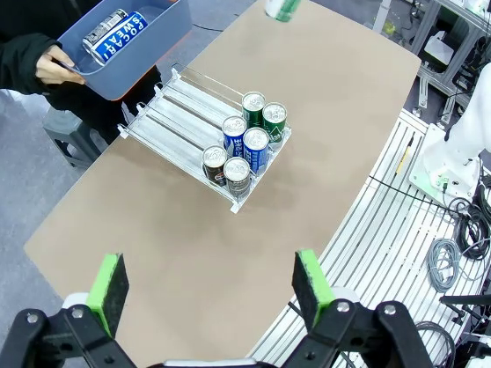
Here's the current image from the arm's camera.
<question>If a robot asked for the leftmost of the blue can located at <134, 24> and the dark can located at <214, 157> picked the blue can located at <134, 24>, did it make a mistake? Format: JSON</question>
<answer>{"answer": "no"}</answer>
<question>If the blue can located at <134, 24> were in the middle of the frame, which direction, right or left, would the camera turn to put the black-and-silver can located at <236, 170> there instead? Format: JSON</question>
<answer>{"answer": "right"}</answer>
